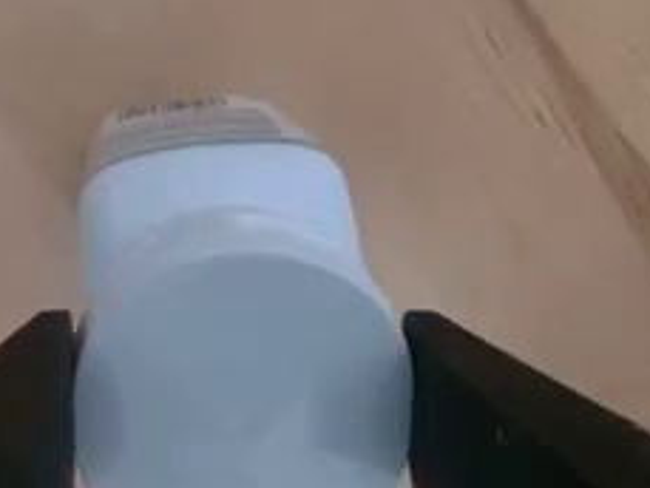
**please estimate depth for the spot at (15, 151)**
About 17.1 cm.

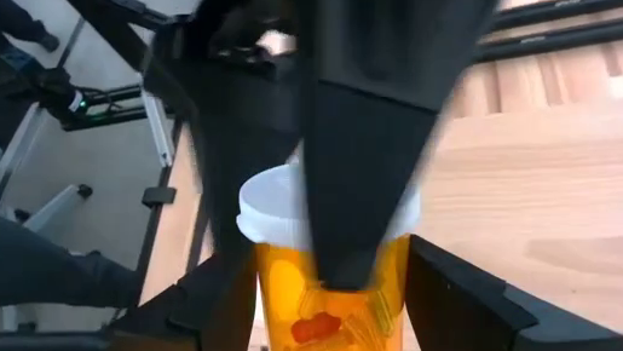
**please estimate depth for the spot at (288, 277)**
About 8.7 cm.

